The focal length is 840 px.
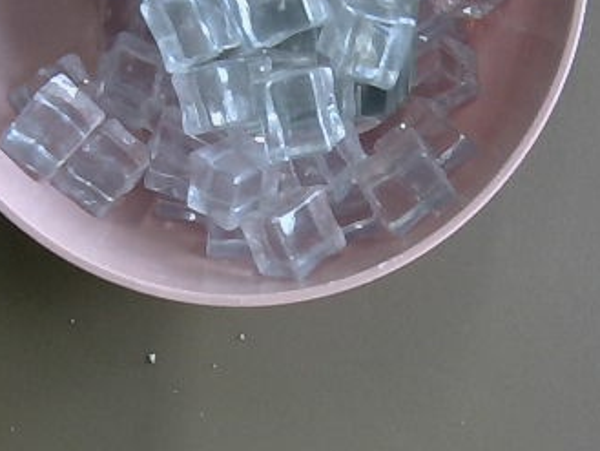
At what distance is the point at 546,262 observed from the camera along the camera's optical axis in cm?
34.3

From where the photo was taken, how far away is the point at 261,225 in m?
0.267

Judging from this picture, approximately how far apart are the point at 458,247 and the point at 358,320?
5.0 cm

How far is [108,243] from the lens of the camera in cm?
26.9

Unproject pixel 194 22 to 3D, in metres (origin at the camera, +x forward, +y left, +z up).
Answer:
(0.258, 0.032, 0.060)

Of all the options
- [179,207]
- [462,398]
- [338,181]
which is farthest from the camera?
[462,398]

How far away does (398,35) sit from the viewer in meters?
0.254

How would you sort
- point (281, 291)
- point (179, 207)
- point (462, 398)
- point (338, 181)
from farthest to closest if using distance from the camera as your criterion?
point (462, 398), point (179, 207), point (338, 181), point (281, 291)

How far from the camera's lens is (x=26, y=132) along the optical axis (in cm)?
27.5

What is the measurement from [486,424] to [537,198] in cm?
9.5

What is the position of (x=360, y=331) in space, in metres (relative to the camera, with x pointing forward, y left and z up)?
(0.343, -0.025, -0.043)

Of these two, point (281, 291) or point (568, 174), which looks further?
point (568, 174)

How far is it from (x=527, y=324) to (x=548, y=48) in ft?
0.414

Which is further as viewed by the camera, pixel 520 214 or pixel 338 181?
pixel 520 214

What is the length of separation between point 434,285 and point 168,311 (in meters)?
0.109

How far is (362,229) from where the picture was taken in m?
0.273

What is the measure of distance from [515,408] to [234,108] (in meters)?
0.175

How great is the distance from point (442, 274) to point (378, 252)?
0.093 metres

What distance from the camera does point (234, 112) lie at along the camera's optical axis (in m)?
0.261

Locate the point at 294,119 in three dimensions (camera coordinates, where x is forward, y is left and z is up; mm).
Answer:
(256, 2, 31)

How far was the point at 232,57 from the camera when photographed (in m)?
0.259

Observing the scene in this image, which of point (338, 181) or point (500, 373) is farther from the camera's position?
point (500, 373)

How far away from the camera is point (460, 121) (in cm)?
29.8
